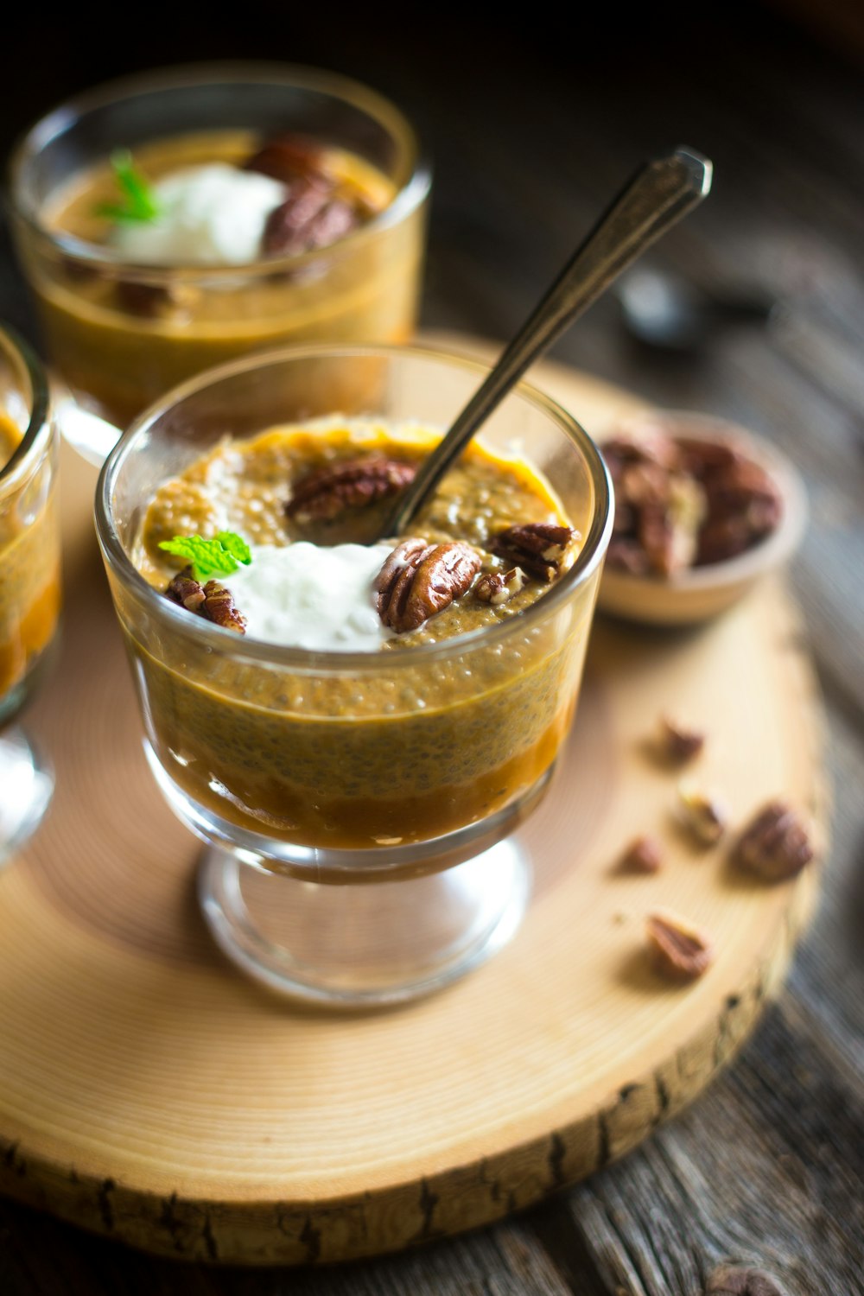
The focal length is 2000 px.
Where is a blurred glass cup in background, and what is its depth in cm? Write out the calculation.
Pixel: (212, 305)
Opposite edges: (33, 285), (425, 173)
Size in the image = √((425 − 33)² + (285 − 173)²) = 408 px
Actual size ≈ 8.9 cm
Depth = focal length × actual size ÷ size in the image = 2000 × 8.9 ÷ 408 = 43.6 cm
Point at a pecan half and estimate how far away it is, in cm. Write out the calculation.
Pixel: (346, 487)
Opposite edges: (285, 507), (416, 466)
Size in the image = √((416 − 285)² + (507 − 466)²) = 137 px
Actual size ≈ 2.4 cm
Depth = focal length × actual size ÷ size in the image = 2000 × 2.4 ÷ 137 = 35.0 cm
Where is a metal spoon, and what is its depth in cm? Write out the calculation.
Pixel: (570, 301)
Opposite edges: (381, 534), (695, 150)
Size in the image = √((695 − 381)² + (534 − 150)²) = 496 px
Actual size ≈ 8.5 cm
Depth = focal length × actual size ÷ size in the image = 2000 × 8.5 ÷ 496 = 34.3 cm
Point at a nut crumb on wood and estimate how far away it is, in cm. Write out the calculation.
Pixel: (775, 844)
Opposite edges: (765, 879), (785, 803)
Size in the image = √((785 − 765)² + (879 − 803)²) = 79 px
Actual size ≈ 1.5 cm
Depth = focal length × actual size ÷ size in the image = 2000 × 1.5 ÷ 79 = 38.0 cm
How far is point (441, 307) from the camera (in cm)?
56.9
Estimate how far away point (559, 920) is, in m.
0.38
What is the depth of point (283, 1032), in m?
0.36
